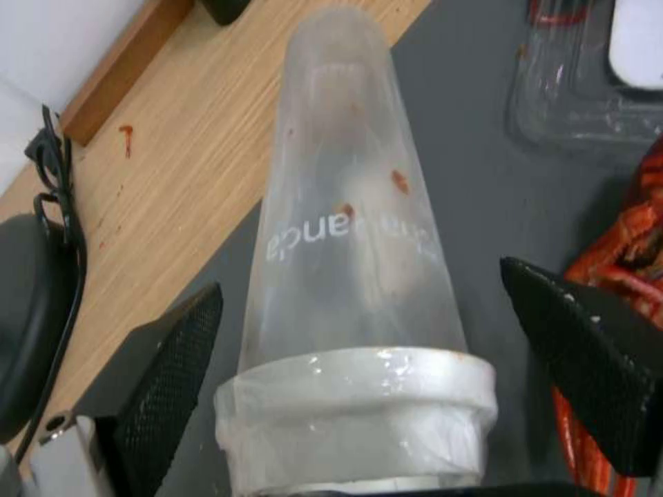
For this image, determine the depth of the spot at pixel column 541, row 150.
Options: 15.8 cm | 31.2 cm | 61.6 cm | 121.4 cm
15.8 cm
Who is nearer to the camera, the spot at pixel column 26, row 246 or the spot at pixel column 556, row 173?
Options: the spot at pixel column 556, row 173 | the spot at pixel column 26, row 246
the spot at pixel column 556, row 173
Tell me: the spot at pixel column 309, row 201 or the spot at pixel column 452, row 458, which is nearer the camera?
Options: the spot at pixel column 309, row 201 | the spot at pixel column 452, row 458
the spot at pixel column 452, row 458
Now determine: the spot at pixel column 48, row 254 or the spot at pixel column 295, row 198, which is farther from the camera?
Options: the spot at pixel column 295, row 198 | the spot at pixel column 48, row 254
the spot at pixel column 48, row 254
